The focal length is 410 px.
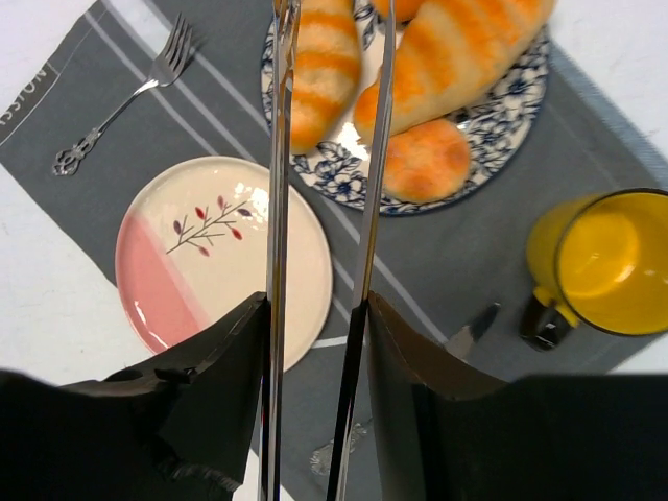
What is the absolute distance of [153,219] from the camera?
37.9 centimetres

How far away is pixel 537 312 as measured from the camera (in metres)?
0.287

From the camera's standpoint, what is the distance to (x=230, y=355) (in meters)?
0.093

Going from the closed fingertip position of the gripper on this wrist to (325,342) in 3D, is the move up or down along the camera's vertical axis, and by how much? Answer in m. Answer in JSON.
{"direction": "down", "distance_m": 0.060}

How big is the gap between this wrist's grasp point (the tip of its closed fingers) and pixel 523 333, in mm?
194

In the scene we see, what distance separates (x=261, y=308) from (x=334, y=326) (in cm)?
23.7

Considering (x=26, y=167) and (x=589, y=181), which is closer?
(x=589, y=181)

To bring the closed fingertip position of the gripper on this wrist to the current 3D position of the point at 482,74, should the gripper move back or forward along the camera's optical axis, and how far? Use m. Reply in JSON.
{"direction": "forward", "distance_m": 0.109}

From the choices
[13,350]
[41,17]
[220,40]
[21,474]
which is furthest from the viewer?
[13,350]

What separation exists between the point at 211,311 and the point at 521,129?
302 mm

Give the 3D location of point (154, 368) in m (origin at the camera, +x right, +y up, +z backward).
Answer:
(-0.035, -0.022, -0.079)

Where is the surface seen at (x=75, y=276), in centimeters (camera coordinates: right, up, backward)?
(-26.4, -2.0, -41.3)

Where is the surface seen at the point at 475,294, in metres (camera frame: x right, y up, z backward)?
(0.116, -0.031, -0.334)

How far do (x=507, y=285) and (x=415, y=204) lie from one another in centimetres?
10.0

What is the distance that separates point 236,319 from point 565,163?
29.7cm

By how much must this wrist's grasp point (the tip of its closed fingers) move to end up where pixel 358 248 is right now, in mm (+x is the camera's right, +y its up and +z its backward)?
(27, 23, -196)

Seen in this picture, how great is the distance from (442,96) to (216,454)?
0.834ft

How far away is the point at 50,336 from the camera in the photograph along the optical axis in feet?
1.407

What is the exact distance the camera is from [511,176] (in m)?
0.318

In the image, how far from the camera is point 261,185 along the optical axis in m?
0.354

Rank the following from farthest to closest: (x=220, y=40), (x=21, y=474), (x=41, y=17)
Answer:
(x=41, y=17), (x=220, y=40), (x=21, y=474)

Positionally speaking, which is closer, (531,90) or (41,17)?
(531,90)

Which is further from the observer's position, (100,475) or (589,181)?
(589,181)

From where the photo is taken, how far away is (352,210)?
34.6 cm

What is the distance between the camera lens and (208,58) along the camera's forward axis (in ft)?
1.157

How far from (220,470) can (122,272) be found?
0.351 meters

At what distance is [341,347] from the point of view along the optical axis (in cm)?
36.2
